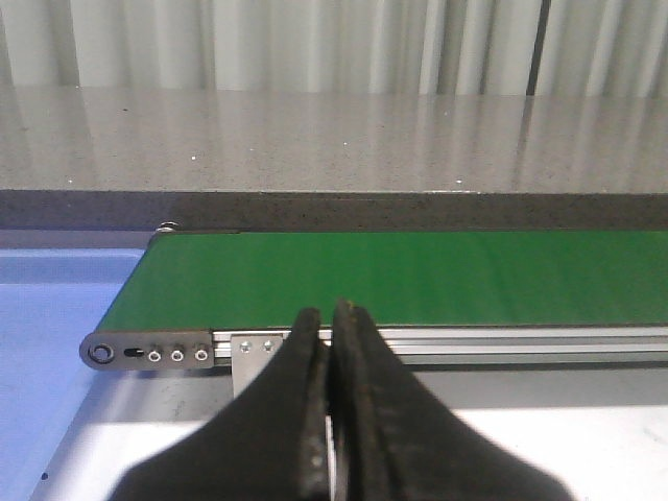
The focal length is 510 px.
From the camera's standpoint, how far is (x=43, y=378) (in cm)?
38.4

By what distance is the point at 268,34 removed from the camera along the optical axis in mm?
1092

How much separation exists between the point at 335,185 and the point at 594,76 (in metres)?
0.88

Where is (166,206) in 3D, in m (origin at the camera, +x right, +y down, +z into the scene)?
(-0.167, -0.021, 0.508)

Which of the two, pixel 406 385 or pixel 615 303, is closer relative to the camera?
pixel 406 385

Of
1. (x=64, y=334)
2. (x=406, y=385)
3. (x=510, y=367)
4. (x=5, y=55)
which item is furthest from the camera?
(x=5, y=55)

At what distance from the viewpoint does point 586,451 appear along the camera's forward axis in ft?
1.10

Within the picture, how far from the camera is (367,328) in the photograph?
10.6 cm

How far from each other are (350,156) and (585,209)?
0.884ft

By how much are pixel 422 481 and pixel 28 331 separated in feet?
1.55

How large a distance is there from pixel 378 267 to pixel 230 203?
17.9 cm

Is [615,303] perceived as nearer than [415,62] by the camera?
Yes

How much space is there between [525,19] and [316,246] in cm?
88.5

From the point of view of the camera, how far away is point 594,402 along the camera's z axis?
0.38 metres

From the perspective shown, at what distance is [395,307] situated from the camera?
0.36m

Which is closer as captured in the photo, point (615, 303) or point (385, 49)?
point (615, 303)

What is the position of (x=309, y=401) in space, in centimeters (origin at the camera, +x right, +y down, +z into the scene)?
(-0.4, 2.7, 8.1)

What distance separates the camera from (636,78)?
115.6 centimetres

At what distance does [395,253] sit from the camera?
1.437 feet

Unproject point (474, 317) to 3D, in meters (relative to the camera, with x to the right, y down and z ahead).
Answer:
(0.095, 0.061, 0.348)

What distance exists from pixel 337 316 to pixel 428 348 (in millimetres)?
244

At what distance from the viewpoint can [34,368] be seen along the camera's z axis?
39.4cm

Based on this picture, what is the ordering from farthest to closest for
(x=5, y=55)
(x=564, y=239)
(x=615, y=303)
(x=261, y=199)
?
1. (x=5, y=55)
2. (x=261, y=199)
3. (x=564, y=239)
4. (x=615, y=303)
